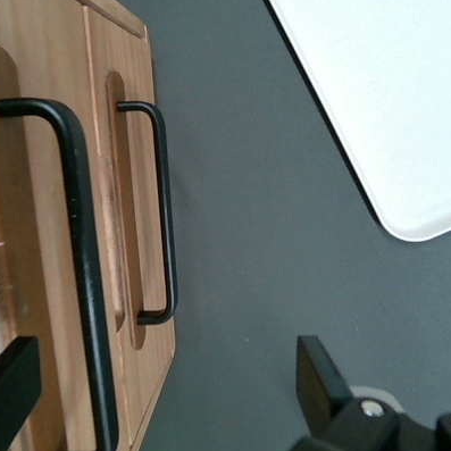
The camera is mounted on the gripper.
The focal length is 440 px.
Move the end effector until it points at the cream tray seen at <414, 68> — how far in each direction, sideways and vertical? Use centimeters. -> 21.1 cm right and 13.6 cm up.
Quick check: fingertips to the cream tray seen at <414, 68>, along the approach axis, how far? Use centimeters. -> About 26.1 cm.
